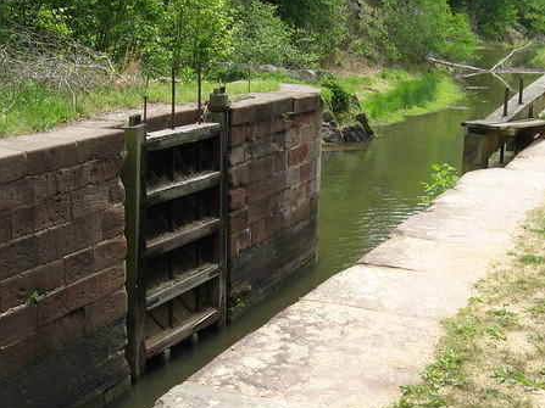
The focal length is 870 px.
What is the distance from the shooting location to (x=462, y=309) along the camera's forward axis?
19.5 ft

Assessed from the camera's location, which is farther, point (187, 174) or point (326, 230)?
point (326, 230)

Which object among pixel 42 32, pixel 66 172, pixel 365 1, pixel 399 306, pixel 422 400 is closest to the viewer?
pixel 422 400

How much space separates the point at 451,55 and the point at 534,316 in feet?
129

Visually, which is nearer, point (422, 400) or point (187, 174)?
point (422, 400)

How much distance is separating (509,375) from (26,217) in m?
3.75

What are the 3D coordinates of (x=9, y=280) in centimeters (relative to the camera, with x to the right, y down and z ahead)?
(-199, 58, 653)

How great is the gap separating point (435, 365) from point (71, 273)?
345cm

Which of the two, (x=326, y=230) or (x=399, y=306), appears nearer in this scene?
(x=399, y=306)

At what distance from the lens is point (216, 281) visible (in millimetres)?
9693

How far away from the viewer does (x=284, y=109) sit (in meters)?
10.7

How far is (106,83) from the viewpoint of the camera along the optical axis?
33.0ft

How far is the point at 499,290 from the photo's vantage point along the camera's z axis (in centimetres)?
637

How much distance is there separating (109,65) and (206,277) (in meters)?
3.33

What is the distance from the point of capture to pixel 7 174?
21.1ft

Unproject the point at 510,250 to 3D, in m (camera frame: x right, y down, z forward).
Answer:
(2.02, 0.40, 7.48)

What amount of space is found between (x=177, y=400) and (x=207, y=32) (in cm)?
1361

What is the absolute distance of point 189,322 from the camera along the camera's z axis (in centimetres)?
928

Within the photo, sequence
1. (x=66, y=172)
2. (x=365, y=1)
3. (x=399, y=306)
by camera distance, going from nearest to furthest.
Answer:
(x=399, y=306) → (x=66, y=172) → (x=365, y=1)

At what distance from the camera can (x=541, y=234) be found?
804 centimetres

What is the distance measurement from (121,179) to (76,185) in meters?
0.78

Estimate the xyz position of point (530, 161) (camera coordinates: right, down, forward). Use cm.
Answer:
(364, -60, 1242)

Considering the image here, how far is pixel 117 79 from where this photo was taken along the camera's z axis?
1035 cm
